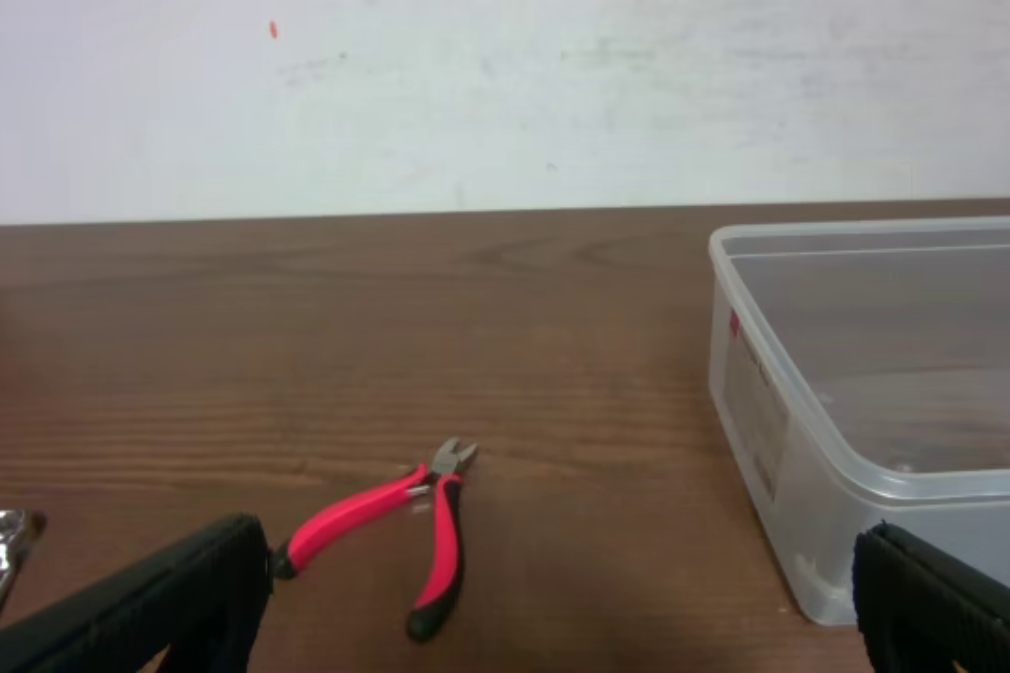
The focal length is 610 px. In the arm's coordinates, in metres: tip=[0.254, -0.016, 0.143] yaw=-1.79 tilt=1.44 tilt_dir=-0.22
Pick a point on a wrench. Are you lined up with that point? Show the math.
Wrench: pixel (10, 529)
Spot straight below the gripper: below the picture
Offset right in the picture: about -0.256 m
Offset up in the picture: about 0.121 m
Picture right, in the arm's axes = (cos(yaw), sin(yaw)) = (cos(-1.79), sin(-1.79)) = (-0.217, -0.976)
Picture up, in the arm's axes = (-sin(yaw), cos(yaw)) = (0.976, -0.217)
Move = offset right * picture right + offset up * picture up = -0.256 * (-0.217, -0.976) + 0.121 * (0.976, -0.217) = (0.174, 0.224) m
Goal = tip + move = (0.254, -0.016) + (0.174, 0.224) = (0.428, 0.208) m
Length of the move = sqrt(0.174^2 + 0.224^2) = 0.284 m
Lined up (within 0.02 m)? 0.284 >= 0.02, so no
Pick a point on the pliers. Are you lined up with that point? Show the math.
Pliers: pixel (350, 513)
Spot straight below the gripper: below the picture
Offset right in the picture: about -0.101 m
Offset up in the picture: about 0.132 m
Picture right, in the arm's axes = (cos(yaw), sin(yaw)) = (cos(-1.79), sin(-1.79)) = (-0.217, -0.976)
Picture up, in the arm's axes = (-sin(yaw), cos(yaw)) = (0.976, -0.217)
Move = offset right * picture right + offset up * picture up = -0.101 * (-0.217, -0.976) + 0.132 * (0.976, -0.217) = (0.151, 0.070) m
Goal = tip + move = (0.254, -0.016) + (0.151, 0.070) = (0.405, 0.054) m
Length of the move = sqrt(0.151^2 + 0.070^2) = 0.166 m
Lined up (within 0.02 m)? 0.166 >= 0.02, so no
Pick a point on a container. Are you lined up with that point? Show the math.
Container: pixel (937, 344)
Spot straight below the gripper: below the picture
Offset right in the picture: about 0.238 m
Offset up in the picture: about 0.259 m
Picture right, in the arm's axes = (cos(yaw), sin(yaw)) = (cos(-1.79), sin(-1.79)) = (-0.217, -0.976)
Picture up, in the arm's axes = (-sin(yaw), cos(yaw)) = (0.976, -0.217)
Move = offset right * picture right + offset up * picture up = 0.238 * (-0.217, -0.976) + 0.259 * (0.976, -0.217) = (0.201, -0.288) m
Goal = tip + move = (0.254, -0.016) + (0.201, -0.288) = (0.455, -0.304) m
Length of the move = sqrt(0.201^2 + (-0.288)^2) = 0.351 m
Lined up (within 0.02 m)? 0.351 >= 0.02, so no
